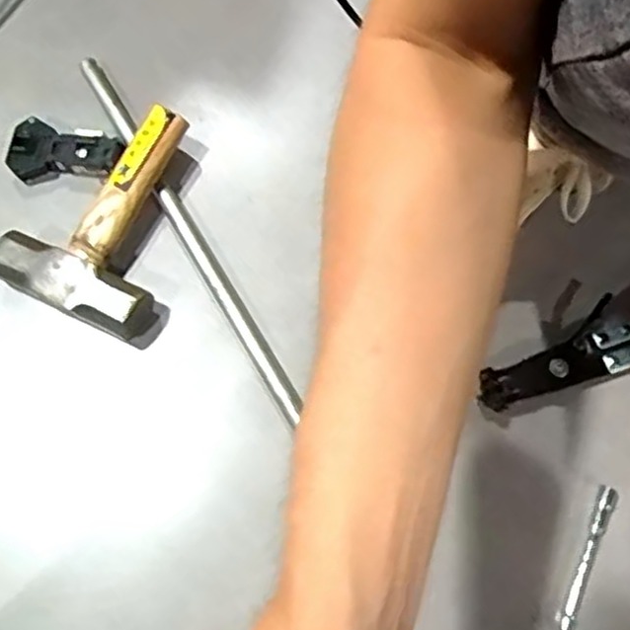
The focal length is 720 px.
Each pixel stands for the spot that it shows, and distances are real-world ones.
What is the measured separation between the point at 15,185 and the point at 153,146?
117 mm

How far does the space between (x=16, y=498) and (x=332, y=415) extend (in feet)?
1.111

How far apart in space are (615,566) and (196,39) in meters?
0.512

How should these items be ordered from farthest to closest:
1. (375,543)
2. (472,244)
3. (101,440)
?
(101,440) → (472,244) → (375,543)

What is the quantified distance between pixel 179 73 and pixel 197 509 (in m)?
0.346

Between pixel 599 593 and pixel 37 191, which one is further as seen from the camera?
pixel 37 191

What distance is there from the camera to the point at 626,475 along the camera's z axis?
0.491 meters

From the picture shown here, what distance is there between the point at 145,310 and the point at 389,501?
0.320m

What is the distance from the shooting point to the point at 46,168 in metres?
0.555

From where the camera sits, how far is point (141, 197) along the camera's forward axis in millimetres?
528

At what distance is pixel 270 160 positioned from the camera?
1.859 ft

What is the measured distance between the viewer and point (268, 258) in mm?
537

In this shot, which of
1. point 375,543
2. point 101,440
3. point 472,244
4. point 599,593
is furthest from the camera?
point 101,440

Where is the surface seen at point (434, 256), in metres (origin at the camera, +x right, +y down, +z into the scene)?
(0.045, -0.022, 0.269)

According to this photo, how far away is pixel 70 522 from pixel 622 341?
15.81 inches

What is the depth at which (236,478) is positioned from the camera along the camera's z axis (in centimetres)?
50.5

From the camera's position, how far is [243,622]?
0.475 metres

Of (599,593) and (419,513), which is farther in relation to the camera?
(599,593)

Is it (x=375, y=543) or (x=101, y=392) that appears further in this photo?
(x=101, y=392)

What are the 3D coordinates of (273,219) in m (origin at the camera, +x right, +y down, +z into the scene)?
(-0.032, -0.073, 0.549)

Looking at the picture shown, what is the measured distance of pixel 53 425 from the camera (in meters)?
0.520

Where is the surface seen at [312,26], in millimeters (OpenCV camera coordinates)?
(-2, -243, 597)

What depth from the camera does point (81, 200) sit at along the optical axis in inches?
22.05
